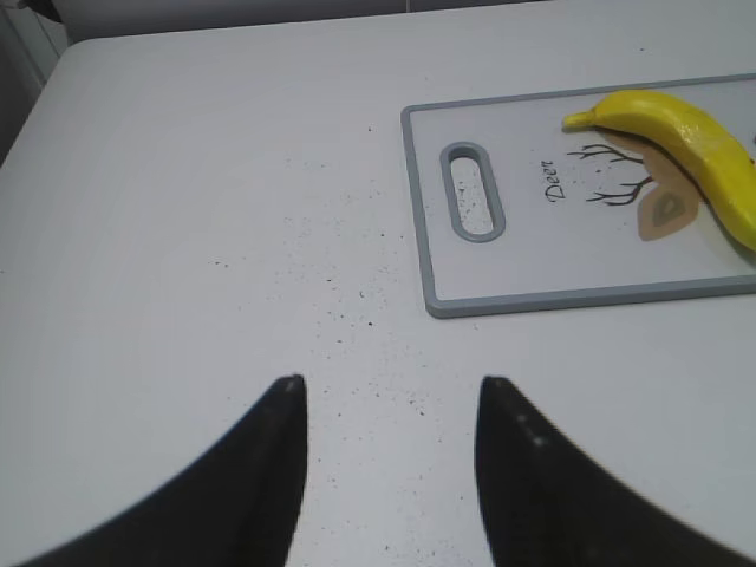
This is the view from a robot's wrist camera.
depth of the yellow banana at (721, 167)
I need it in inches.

Depth: 16.4 inches.

